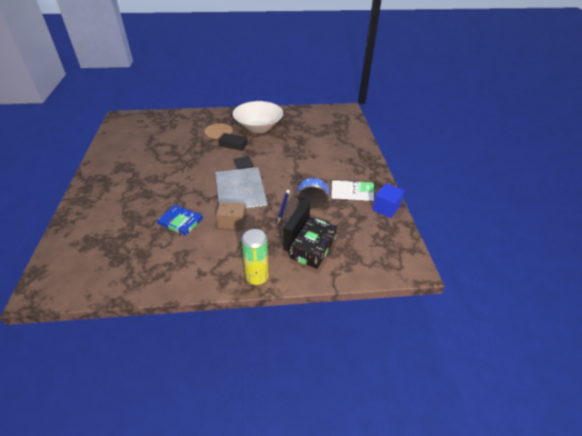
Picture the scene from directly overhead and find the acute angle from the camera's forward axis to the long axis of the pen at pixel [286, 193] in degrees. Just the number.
10
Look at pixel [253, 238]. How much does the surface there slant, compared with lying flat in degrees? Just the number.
0
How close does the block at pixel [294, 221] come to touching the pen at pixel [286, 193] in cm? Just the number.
4.9
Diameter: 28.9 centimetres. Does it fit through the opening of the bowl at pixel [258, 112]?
no
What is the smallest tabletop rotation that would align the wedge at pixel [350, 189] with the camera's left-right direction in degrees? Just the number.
4
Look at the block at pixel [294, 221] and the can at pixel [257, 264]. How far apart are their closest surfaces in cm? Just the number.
7.7
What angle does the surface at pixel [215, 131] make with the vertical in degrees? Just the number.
90
